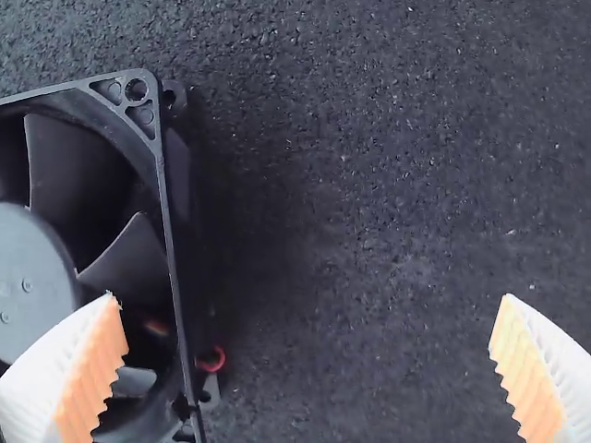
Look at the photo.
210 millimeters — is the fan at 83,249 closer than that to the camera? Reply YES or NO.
YES
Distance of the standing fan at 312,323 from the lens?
I can't find the standing fan in this picture.
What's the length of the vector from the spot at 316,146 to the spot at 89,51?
The spot at 89,51 lies at a distance from the spot at 316,146 of about 69 millimeters.
